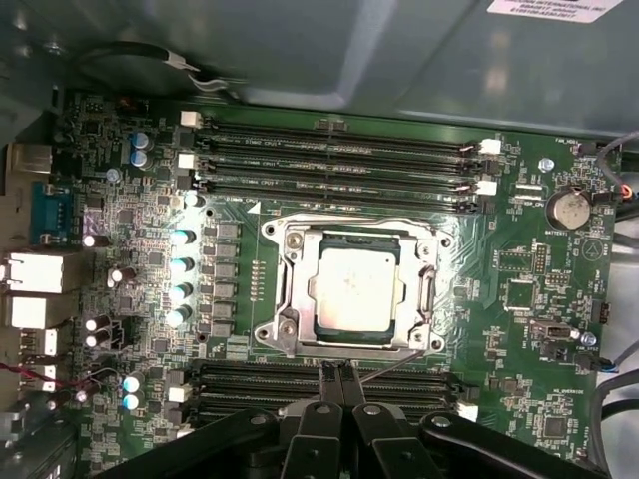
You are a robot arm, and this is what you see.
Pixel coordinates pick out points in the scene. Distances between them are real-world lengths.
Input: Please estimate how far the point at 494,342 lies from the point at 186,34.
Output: approximately 0.213 m
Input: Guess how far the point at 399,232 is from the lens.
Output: approximately 0.212 m
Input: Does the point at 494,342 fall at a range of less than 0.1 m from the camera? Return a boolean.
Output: false
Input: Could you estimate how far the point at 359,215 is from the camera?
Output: approximately 0.212 m
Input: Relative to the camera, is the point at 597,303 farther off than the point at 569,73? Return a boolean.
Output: true
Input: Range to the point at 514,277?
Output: approximately 0.220 m
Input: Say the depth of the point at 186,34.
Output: approximately 0.145 m
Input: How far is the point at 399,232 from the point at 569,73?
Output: approximately 0.101 m
